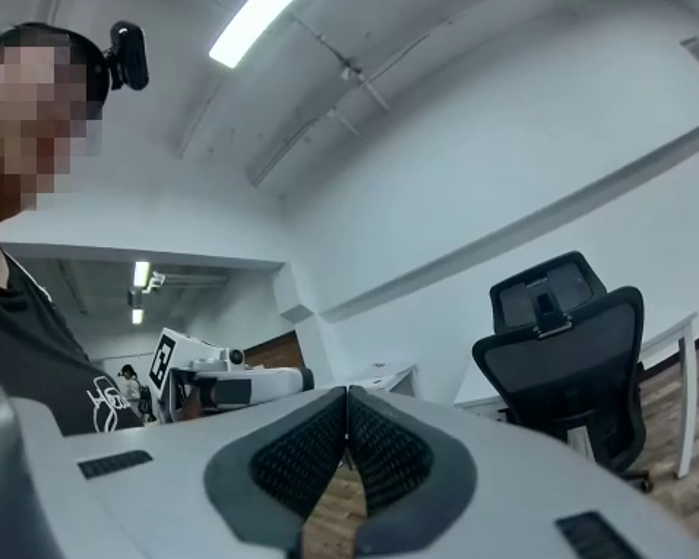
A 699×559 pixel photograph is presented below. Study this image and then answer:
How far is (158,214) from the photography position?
4.612 feet

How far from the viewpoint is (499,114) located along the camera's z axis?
122.9cm

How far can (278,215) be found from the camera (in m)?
2.408

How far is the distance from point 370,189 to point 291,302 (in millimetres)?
1337

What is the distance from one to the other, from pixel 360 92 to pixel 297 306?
6.835 ft

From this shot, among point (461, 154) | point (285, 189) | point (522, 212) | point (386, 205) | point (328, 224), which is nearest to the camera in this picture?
point (522, 212)

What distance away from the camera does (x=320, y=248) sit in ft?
7.139

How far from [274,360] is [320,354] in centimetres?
96.9

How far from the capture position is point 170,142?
5.201 ft

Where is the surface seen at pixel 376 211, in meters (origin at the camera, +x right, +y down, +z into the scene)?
(0.232, -0.583, 1.828)

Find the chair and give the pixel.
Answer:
(571,362)

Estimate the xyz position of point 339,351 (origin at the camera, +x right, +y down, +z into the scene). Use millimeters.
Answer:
(-97, 740, 2190)

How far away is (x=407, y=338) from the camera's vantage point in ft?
5.908

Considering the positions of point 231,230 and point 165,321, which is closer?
point 231,230

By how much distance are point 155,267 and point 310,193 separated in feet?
8.297

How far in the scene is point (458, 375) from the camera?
1.566 metres

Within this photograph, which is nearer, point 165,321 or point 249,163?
point 249,163

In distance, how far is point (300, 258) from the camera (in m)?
2.341
